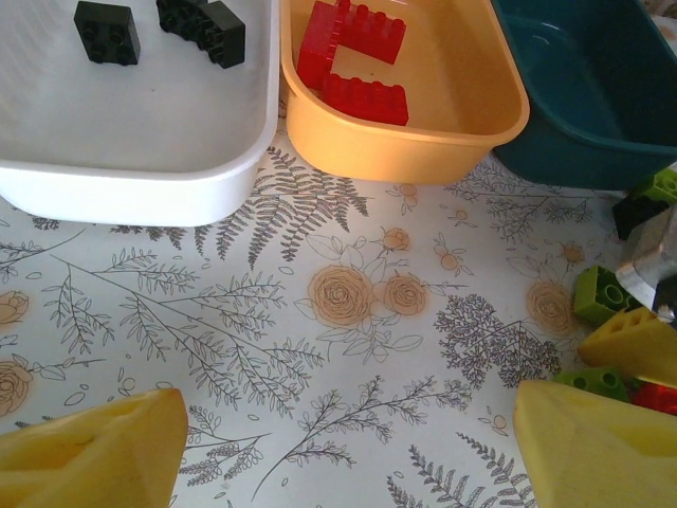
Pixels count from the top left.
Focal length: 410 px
Along the gripper's pointing direction, the red lego near <374, 101> lies ahead of the fingertips by 24.4 cm.
The distance separating the orange container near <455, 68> from the fingertips is 33.5 cm.
You point straight at the red lego near <374, 101> after moving 2.1 cm right and 4.2 cm up.
Relative to my fingers, the green brick near <603, 381> is on my right.
Ignoring sideways offset, the green brick near <603, 381> is ahead of the fingertips along the gripper's axis by 10.6 cm.
